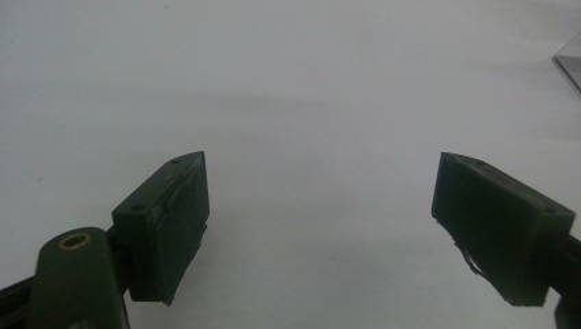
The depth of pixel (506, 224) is 69 mm.
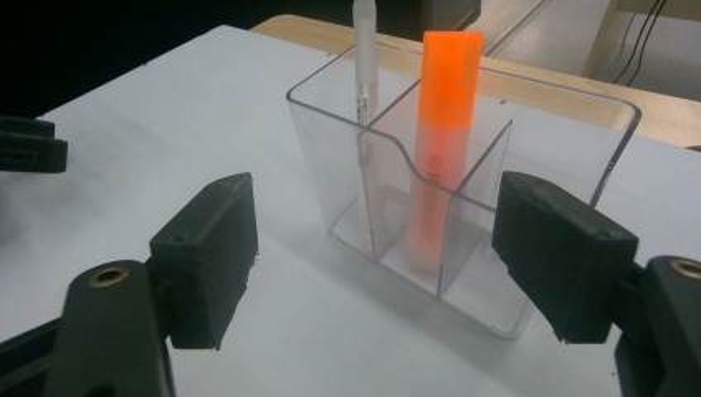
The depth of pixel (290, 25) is 516 mm.
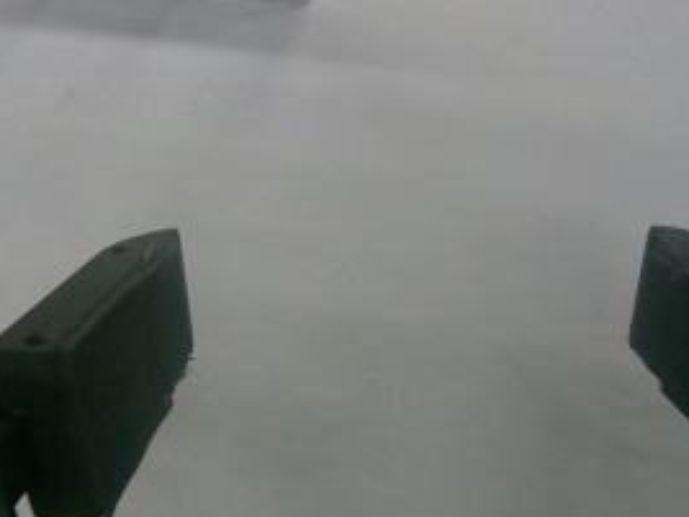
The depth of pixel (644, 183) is 145 mm.
